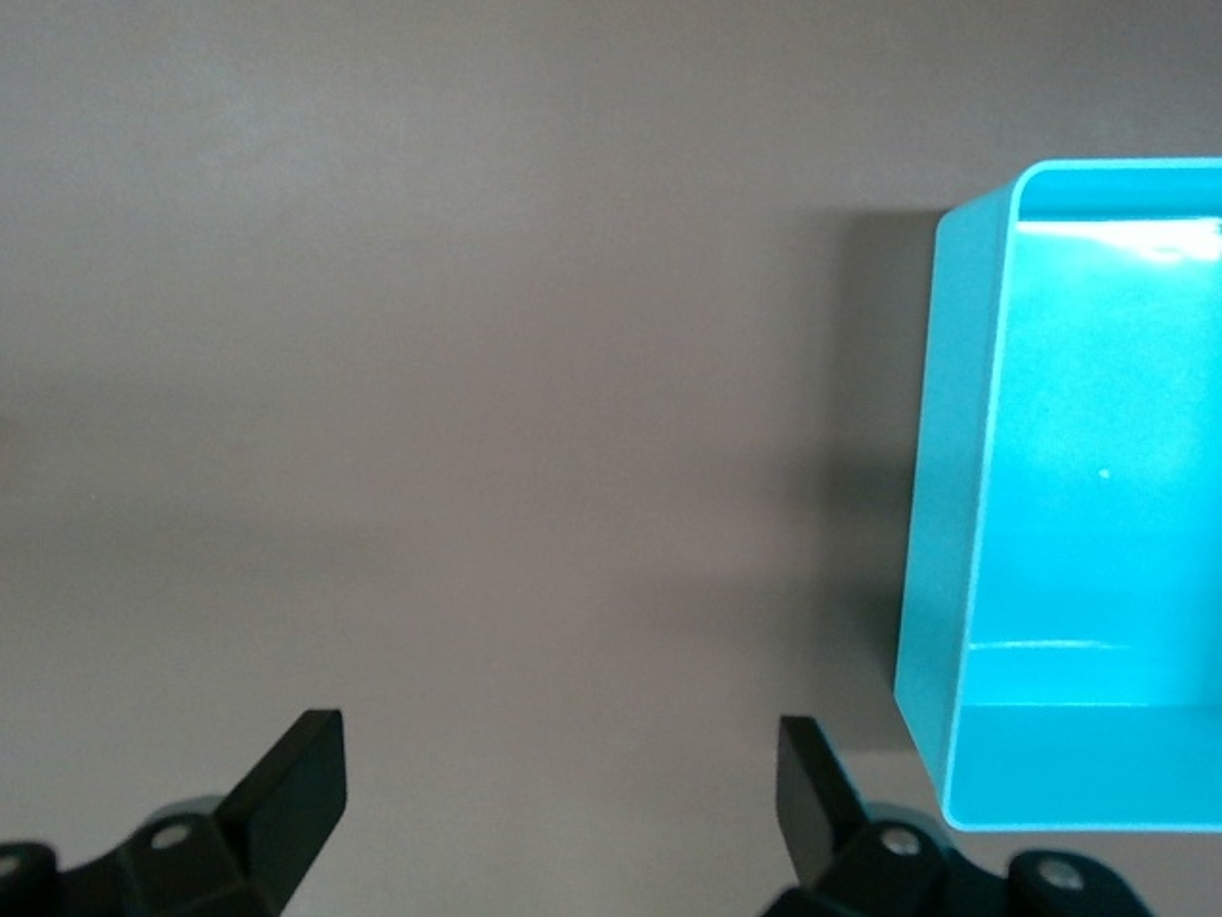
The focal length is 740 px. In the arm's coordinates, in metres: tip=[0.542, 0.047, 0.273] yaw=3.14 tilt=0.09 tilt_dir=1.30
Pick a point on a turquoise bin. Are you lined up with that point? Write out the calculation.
Turquoise bin: pixel (1058, 673)
Where the gripper would land: (603, 467)
Error right in the image ≈ 0.285 m
Error up in the image ≈ -0.138 m
Image right, in the arm's axes = (cos(yaw), sin(yaw)) = (cos(3.14), sin(3.14)) = (-1.000, 0.002)
Image up, in the arm's axes = (-sin(yaw), cos(yaw)) = (-0.002, -1.000)
Move = error right × image right + error up × image up = 0.285 × (-1.000, 0.002) + (-0.138) × (-0.002, -1.000) = (-0.285, 0.139) m
New position = tip + move = (0.542, 0.047) + (-0.285, 0.139) = (0.257, 0.186) m
Distance to move = √((-0.285)² + 0.139²) = 0.317 m
Lined up (within 0.02 m)? 0.317 ≥ 0.02, so no
